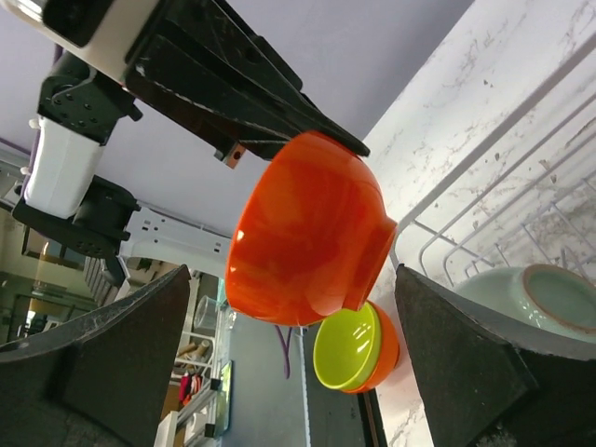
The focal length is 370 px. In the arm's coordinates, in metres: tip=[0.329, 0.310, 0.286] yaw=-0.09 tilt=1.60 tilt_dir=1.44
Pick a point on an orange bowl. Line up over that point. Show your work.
Orange bowl: at (313, 237)
Where the gripper would land: (361, 301)
Gap right in the picture ≈ 0.010 m, ignoring height (the point only appears left of the landing spot because of the viewpoint)
Gap up in the picture ≈ 0.015 m
Picture right, in the arm's axes = (cos(yaw), sin(yaw)) = (cos(-0.09), sin(-0.09)) = (0.996, -0.090)
Picture up, in the arm's axes = (-sin(yaw), cos(yaw)) = (0.090, 0.996)
Move = gap right × picture right + gap up × picture up = 0.010 × (0.996, -0.090) + 0.015 × (0.090, 0.996) = (0.011, 0.014) m
New position = tip + move = (0.329, 0.310) + (0.011, 0.014) = (0.340, 0.324) m
Distance to move = √(0.011² + 0.014²) = 0.018 m
Lined up to begin with (within 0.02 m)? 0.018 < 0.02, so yes
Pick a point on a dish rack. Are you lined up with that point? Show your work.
Dish rack: at (526, 216)
Where the gripper would land: (361, 301)
Gap right in the picture ≈ 0.016 m
Gap up in the picture ≈ 0.167 m
Picture right, in the arm's axes = (cos(yaw), sin(yaw)) = (cos(-0.09), sin(-0.09)) = (0.996, -0.090)
Picture up, in the arm's axes = (-sin(yaw), cos(yaw)) = (0.090, 0.996)
Move = gap right × picture right + gap up × picture up = 0.016 × (0.996, -0.090) + 0.167 × (0.090, 0.996) = (0.031, 0.165) m
New position = tip + move = (0.329, 0.310) + (0.031, 0.165) = (0.360, 0.475) m
Distance to move = √(0.031² + 0.165²) = 0.168 m
Lined up (within 0.02 m)? 0.168 ≥ 0.02, so no
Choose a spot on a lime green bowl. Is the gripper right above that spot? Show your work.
Lime green bowl: at (346, 353)
Where the gripper would land: (361, 301)
Gap right in the picture ≈ -0.230 m
Gap up in the picture ≈ 0.107 m, ignoring height (the point only appears below the landing spot because of the viewpoint)
Picture right, in the arm's axes = (cos(yaw), sin(yaw)) = (cos(-0.09), sin(-0.09)) = (0.996, -0.090)
Picture up, in the arm's axes = (-sin(yaw), cos(yaw)) = (0.090, 0.996)
Move = gap right × picture right + gap up × picture up = -0.230 × (0.996, -0.090) + 0.107 × (0.090, 0.996) = (-0.219, 0.127) m
New position = tip + move = (0.329, 0.310) + (-0.219, 0.127) = (0.110, 0.437) m
Distance to move = √((-0.219)² + 0.127²) = 0.253 m
Lined up (within 0.02 m)? 0.253 ≥ 0.02, so no
